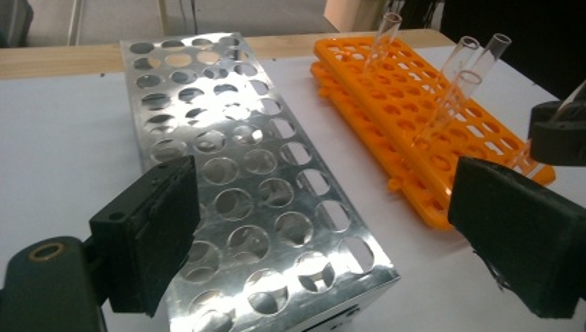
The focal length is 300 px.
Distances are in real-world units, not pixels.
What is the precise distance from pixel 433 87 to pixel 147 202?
0.318m

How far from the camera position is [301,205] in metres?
0.159

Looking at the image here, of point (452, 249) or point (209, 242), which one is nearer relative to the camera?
point (209, 242)

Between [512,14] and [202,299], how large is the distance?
4.469 feet

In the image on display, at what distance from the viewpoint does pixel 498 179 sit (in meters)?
0.077

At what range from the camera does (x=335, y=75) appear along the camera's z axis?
314 mm

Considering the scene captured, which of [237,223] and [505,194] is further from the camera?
[237,223]

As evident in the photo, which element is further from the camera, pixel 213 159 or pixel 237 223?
pixel 213 159

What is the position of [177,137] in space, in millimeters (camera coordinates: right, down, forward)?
(-67, -16, 177)

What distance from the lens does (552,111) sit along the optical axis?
17.0cm

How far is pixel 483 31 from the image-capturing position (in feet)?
3.811

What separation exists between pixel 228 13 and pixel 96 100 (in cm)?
204.6

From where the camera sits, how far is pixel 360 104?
28.7 centimetres

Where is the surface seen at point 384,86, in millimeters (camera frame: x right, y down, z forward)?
(94, -79, 300)

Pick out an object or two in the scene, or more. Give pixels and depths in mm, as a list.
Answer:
- steel rack (242, 180): 163 mm

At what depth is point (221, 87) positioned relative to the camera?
21.5 centimetres

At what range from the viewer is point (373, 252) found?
0.148m

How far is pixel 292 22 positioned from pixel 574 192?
6.888ft
